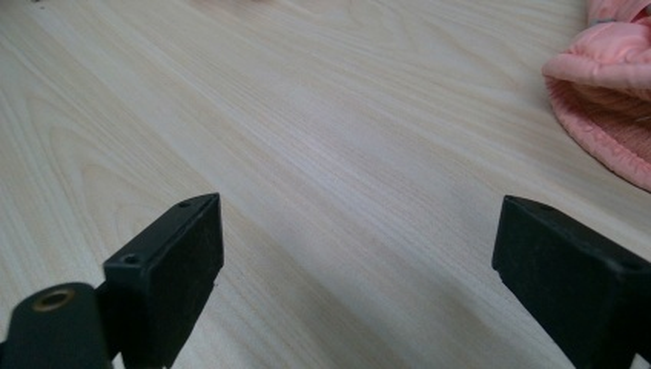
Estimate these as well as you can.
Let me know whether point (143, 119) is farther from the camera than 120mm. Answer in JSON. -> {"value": true}
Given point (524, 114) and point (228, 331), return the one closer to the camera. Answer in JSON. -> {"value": "point (228, 331)"}
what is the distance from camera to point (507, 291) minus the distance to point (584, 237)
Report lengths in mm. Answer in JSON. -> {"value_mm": 51}
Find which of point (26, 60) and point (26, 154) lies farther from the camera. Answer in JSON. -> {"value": "point (26, 60)"}
